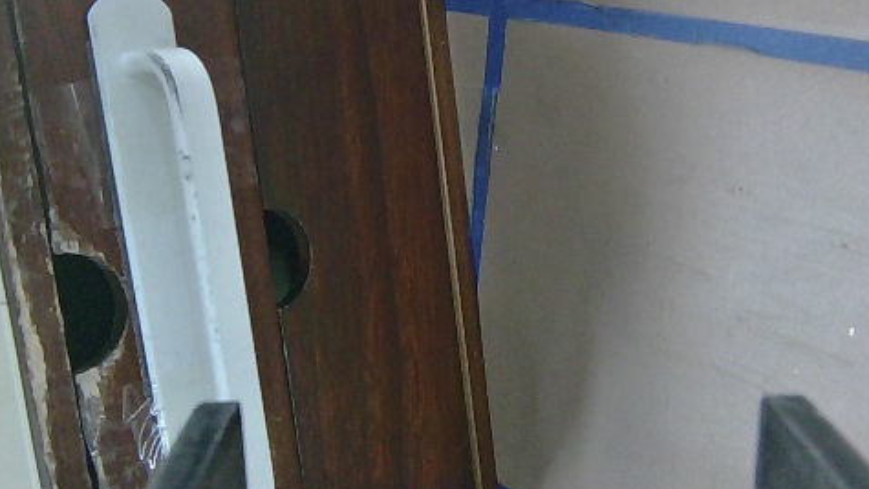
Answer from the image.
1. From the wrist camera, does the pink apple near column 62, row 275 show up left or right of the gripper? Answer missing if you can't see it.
missing
2. Locate the white bar handle and estimate the distance from the camera (millimetres). Answer missing if you can't see it.
column 187, row 279, 280mm
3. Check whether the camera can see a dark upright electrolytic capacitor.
Nope
